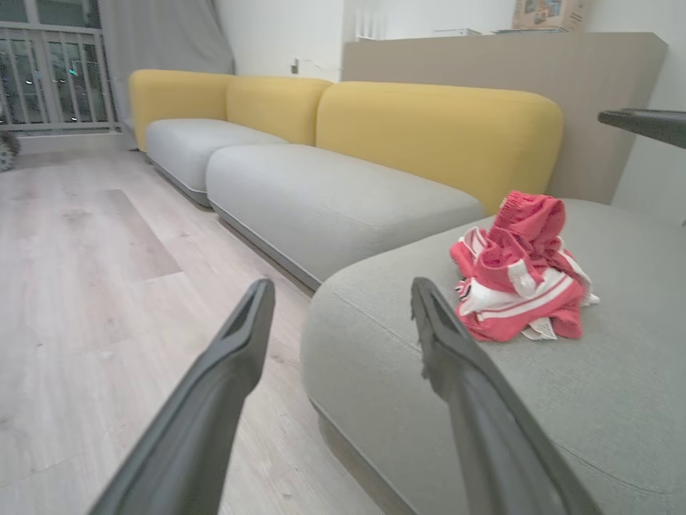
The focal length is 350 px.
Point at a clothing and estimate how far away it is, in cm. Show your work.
Location: (524, 288)
Endpoints: (462, 274), (575, 261)
Size in pixels = √((575 − 462)² + (274 − 261)²) = 114 px
Physical size ≈ 15.0 cm
Distance = focal length × physical size ÷ size in pixels = 350 × 15.0 ÷ 114 = 46.1 cm
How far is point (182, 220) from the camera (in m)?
1.675
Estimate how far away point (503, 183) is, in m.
1.174
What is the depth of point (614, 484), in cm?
31.9
